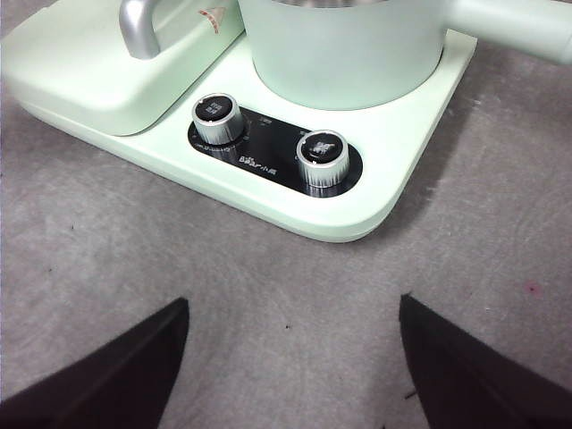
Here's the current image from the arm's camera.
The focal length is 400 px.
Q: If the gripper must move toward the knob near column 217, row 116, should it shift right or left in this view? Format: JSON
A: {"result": "left"}
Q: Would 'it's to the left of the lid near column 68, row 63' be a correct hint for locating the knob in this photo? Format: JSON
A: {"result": "no"}
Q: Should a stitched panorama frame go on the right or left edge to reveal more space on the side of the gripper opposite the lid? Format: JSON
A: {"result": "right"}
